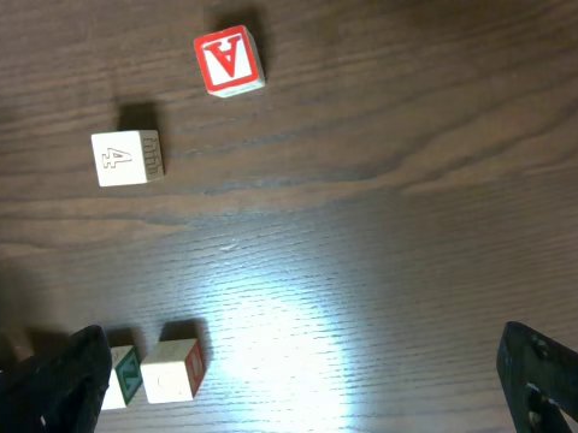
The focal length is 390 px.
Give the depth of the spot at 183,149 relative to the camera. (in millimetres) -> 253 mm
What's the depth of the spot at 240,220 in this frame, in millimetres? -> 259 mm
dist the spot at 220,113 to the spot at 401,102, in millimetres? -> 112 mm
How far does the camera sit from the spot at 220,113, in millimetres? -> 246 mm
Depth to the spot at 558,46, please. (in millimetres) -> 222 mm
How far into the scene is the spot at 401,102, counting from the camera, in millimetres? -> 236 mm
Compute the depth of the spot at 564,108 in camera coordinates. (in millimetres) -> 229 mm
